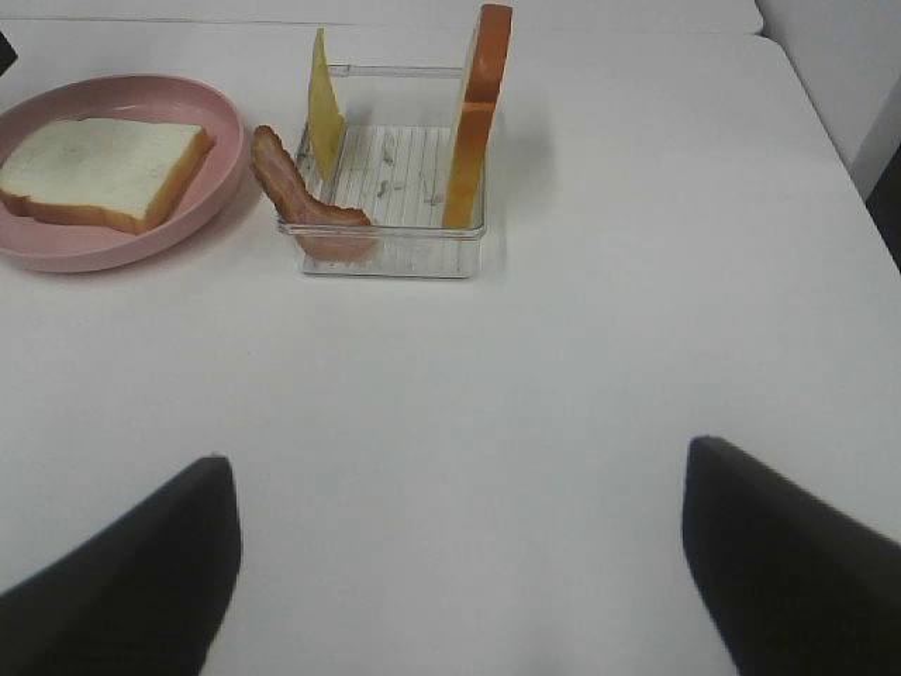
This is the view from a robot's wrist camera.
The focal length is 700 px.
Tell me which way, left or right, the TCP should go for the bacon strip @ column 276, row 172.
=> To line up with the bacon strip @ column 276, row 172, the gripper must shift left.
